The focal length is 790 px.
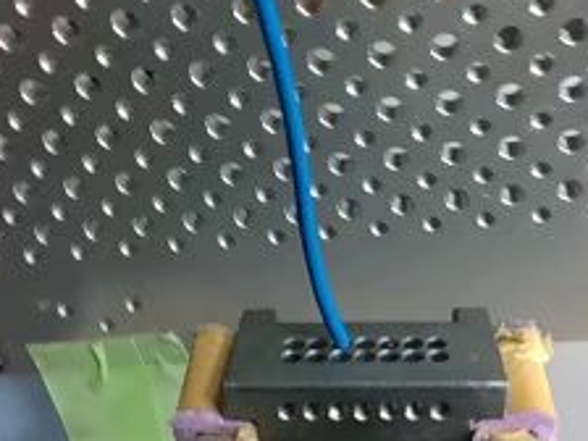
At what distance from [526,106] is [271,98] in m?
0.09

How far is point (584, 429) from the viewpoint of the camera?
14.19 inches

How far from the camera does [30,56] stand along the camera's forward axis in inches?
10.61

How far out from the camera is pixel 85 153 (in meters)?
0.29

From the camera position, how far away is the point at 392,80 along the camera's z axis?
0.26 m

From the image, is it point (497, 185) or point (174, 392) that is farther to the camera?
point (174, 392)

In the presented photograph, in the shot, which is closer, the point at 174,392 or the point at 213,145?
the point at 213,145

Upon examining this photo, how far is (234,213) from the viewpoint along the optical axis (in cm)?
29.9

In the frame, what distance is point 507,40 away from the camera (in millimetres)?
247

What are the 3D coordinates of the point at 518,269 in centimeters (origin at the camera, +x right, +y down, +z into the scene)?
(8.7, 1.9, 29.9)

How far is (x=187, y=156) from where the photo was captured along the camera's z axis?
28.5 cm

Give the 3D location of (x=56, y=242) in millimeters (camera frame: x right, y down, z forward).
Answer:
(-92, 9, 318)

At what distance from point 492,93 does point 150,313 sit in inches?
6.65

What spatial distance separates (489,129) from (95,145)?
0.453ft

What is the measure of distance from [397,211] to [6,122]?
14.1 centimetres

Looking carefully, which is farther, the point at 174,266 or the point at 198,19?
the point at 174,266

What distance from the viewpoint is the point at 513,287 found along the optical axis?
30.5cm

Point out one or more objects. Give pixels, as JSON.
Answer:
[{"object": "blue cable", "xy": [295, 127]}, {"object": "black perforated connector block", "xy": [363, 374]}]
